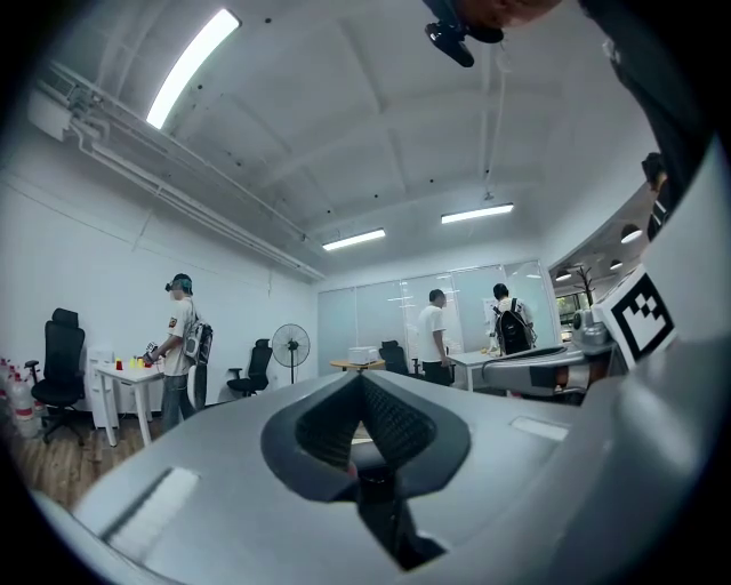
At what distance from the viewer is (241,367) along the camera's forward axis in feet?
8.228

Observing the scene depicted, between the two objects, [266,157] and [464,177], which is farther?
[464,177]

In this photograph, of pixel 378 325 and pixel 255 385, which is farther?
pixel 378 325

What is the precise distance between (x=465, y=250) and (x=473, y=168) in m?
1.718

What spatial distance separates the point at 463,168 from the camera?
246.5 centimetres

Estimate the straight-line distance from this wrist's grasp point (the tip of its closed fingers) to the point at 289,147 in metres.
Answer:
3.157

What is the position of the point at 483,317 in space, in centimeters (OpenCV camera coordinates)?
(245.5, 55.7, 303.6)

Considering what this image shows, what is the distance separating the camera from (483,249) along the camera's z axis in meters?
3.308

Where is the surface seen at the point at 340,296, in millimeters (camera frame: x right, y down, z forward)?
(-549, 178, 4377)

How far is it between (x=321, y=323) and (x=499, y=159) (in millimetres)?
5304

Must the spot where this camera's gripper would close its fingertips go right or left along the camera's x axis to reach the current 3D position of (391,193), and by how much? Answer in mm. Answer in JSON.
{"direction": "right", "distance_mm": 567}

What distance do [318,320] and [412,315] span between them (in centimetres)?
245.0

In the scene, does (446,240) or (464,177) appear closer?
(464,177)

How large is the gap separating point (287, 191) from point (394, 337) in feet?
12.256

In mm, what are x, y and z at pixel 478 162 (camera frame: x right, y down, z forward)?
(2059, -2262, 2302)

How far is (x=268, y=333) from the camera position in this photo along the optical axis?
10.519 ft

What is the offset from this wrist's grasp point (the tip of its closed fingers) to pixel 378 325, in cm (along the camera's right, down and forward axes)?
(36.1, 75.3, 372.5)

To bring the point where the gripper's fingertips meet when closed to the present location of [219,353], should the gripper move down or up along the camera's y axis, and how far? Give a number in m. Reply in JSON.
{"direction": "down", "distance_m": 0.982}

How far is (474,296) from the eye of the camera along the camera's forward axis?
319.3cm

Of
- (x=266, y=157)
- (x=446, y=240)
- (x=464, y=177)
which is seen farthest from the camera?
(x=446, y=240)

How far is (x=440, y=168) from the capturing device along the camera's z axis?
2519 millimetres

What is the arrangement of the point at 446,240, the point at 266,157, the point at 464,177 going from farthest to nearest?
the point at 446,240 → the point at 464,177 → the point at 266,157

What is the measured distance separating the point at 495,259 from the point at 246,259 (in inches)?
202.99

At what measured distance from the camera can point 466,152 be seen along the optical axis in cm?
215.5

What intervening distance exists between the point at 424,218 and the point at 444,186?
3.083ft

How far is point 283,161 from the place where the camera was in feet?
7.450

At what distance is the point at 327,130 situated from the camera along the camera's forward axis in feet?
6.220
